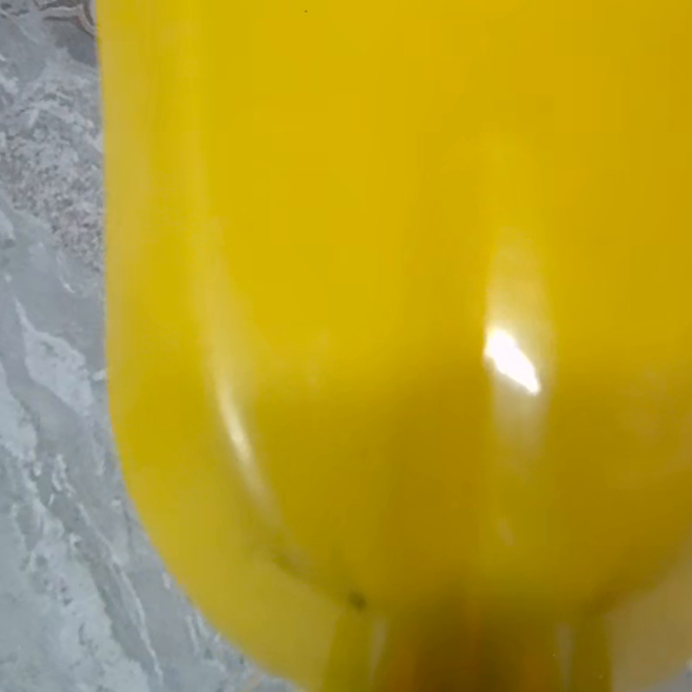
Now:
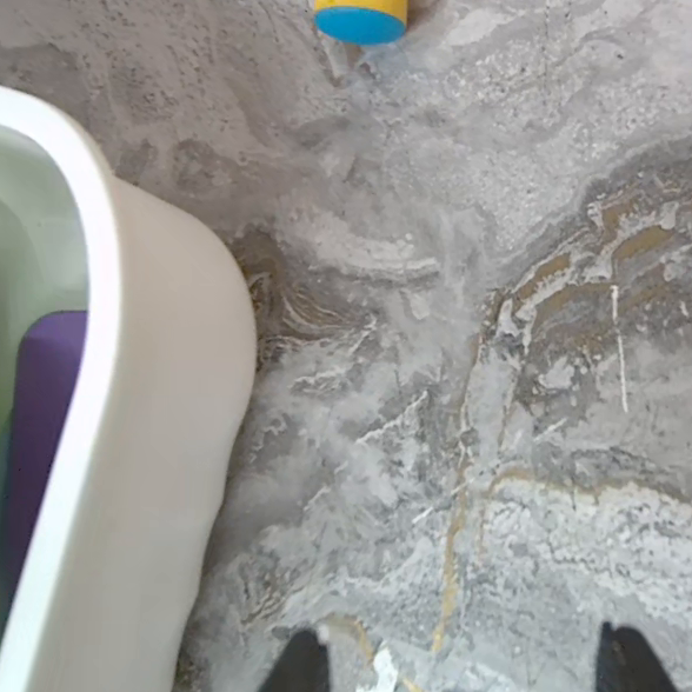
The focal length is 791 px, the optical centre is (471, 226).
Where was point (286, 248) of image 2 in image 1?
out of view
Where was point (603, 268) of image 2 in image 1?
out of view
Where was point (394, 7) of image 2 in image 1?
out of view
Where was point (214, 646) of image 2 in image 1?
out of view
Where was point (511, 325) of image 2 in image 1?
out of view
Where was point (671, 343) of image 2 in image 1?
out of view
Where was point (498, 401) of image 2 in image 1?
out of view
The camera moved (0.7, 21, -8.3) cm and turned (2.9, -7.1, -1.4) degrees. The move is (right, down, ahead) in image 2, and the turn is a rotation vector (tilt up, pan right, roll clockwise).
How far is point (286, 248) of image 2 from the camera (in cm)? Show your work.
Match in image 1: out of view, so can't triangulate
Depth by eye ~ 22.4 cm
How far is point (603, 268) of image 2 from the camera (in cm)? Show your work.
Match in image 1: out of view, so can't triangulate
Depth by eye ~ 18.8 cm
